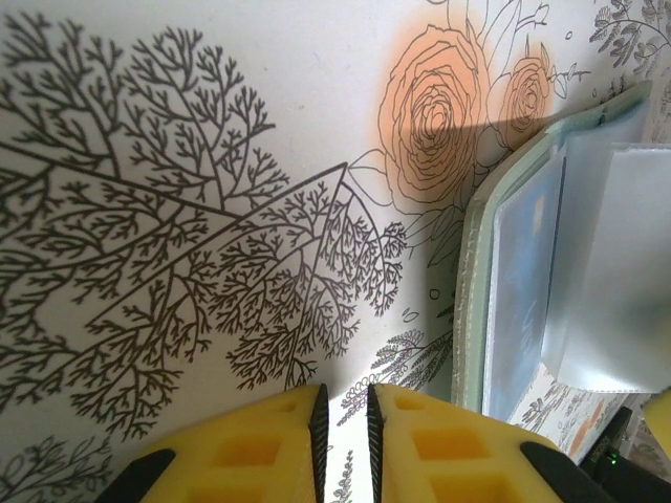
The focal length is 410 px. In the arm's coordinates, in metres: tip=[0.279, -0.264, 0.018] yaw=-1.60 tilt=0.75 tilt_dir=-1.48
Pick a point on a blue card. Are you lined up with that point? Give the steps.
Blue card: at (524, 284)
Spot straight below the gripper: (334, 392)
Gap right in the image ≈ 0.061 m
Gap up in the image ≈ 0.014 m
Image right, in the arm's axes = (cos(yaw), sin(yaw)) = (cos(-1.60), sin(-1.60)) = (-0.029, -1.000)
Image up, in the arm's axes = (-sin(yaw), cos(yaw)) = (1.000, -0.029)
Move = gap right × image right + gap up × image up = 0.061 × (-0.029, -1.000) + 0.014 × (1.000, -0.029) = (0.012, -0.061) m
Target = tip + move = (0.279, -0.264) + (0.012, -0.061) = (0.291, -0.325) m
Distance to move = √(0.012² + (-0.061)²) = 0.062 m
Lined up (within 0.02 m)? 0.062 ≥ 0.02, so no
